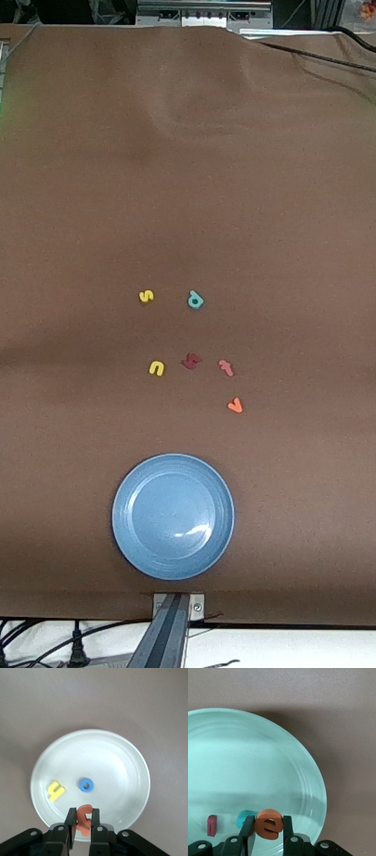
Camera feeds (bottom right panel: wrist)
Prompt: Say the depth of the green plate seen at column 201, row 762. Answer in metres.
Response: 0.182

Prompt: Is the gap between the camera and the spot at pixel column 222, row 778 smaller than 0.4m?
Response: Yes.

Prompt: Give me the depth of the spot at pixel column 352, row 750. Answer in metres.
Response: 0.184

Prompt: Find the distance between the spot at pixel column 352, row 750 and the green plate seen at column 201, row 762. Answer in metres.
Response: 0.158

